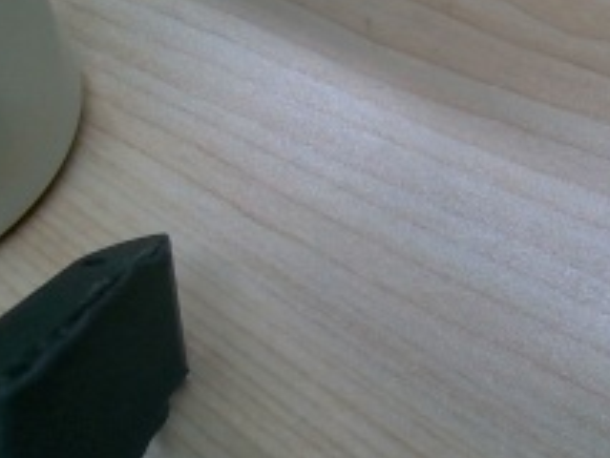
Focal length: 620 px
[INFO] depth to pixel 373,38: 0.125 m
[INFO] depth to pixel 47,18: 0.115 m
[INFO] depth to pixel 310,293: 0.105 m
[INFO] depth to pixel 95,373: 0.069 m
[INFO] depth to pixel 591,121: 0.109 m
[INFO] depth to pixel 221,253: 0.110 m
